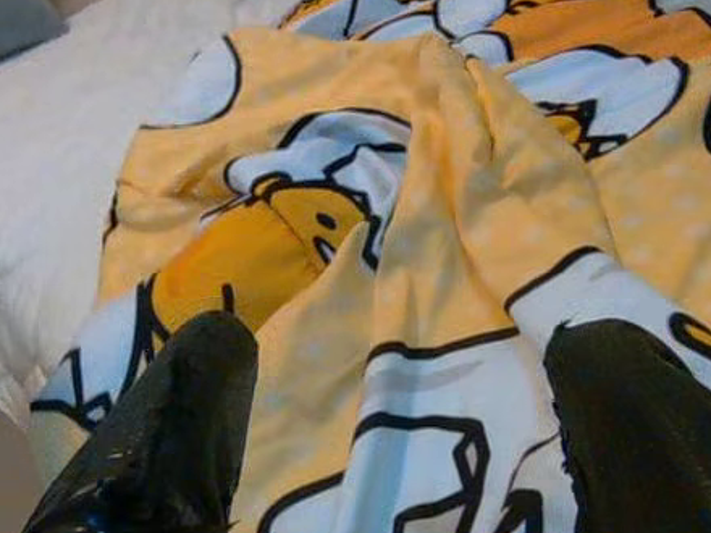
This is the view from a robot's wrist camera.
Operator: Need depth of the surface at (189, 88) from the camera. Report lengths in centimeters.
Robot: About 57.0 cm.
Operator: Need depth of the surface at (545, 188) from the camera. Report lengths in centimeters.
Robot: About 33.4 cm.
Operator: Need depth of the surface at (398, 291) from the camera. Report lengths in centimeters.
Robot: About 30.2 cm.
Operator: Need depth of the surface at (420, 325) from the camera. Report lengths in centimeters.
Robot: About 29.4 cm.
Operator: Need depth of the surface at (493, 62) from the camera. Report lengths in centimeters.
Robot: About 50.8 cm.
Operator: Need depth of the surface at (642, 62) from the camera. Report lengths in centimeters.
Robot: About 42.9 cm.
